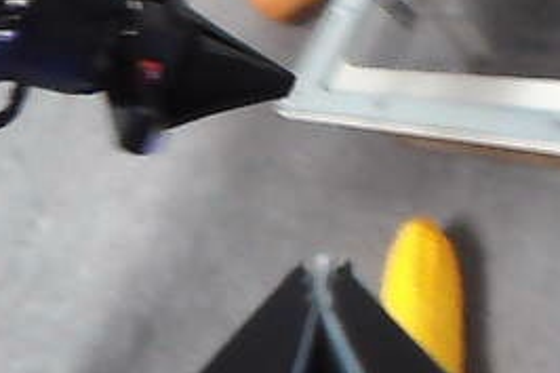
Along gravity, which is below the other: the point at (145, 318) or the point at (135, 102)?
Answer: point at (145, 318)
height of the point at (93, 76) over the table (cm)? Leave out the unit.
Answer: 20.8
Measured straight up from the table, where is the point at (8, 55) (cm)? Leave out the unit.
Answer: 24.8
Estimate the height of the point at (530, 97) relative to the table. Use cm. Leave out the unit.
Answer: 4.5
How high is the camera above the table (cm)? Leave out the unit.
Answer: 43.5
